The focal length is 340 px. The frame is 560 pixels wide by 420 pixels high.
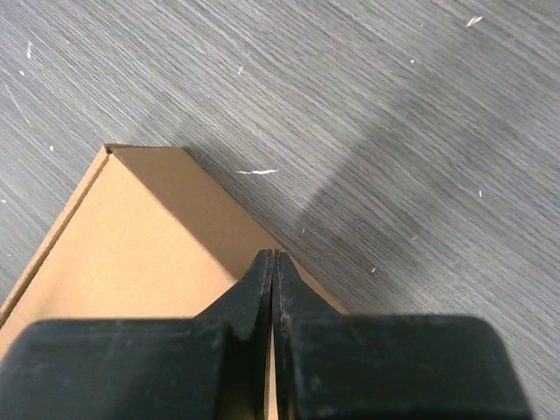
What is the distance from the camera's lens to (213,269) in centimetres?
14.3

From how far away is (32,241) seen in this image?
26.9cm

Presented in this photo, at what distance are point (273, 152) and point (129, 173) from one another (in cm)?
7.6

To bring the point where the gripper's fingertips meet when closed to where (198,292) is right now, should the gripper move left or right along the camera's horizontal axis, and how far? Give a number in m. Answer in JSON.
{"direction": "left", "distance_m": 0.031}

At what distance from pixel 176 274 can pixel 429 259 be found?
0.404 feet

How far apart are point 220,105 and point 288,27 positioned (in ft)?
0.178

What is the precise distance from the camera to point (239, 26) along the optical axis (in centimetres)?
18.2

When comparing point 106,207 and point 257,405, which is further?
point 106,207

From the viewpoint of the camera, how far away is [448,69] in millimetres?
154

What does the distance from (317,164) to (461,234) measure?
79mm

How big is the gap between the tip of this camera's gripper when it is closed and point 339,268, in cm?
5.6

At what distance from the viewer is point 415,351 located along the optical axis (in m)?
0.032

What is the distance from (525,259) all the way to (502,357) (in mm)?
159

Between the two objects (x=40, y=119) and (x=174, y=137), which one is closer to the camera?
(x=174, y=137)

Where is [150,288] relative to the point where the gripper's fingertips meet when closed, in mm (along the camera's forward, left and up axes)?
(3, 53, -15)

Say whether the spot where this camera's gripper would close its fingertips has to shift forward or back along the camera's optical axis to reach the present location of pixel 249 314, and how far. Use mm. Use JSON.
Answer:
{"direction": "back", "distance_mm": 70}

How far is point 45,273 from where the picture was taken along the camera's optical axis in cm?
16.7

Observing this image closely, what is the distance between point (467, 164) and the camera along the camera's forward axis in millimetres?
159

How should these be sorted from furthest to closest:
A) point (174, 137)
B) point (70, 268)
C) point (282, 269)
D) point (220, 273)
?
1. point (174, 137)
2. point (70, 268)
3. point (220, 273)
4. point (282, 269)

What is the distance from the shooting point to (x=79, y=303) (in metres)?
0.165

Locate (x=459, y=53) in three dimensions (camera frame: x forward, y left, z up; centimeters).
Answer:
(15.2, -8.2, 7.2)

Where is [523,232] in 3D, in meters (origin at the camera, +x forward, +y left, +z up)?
(0.157, -0.115, -0.008)

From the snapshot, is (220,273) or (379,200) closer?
(220,273)

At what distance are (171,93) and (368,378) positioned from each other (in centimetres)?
20.6

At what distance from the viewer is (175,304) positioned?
5.89 inches

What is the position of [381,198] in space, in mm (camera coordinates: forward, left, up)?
(175, -54, 8)

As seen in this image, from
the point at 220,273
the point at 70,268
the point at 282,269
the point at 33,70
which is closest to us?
the point at 282,269
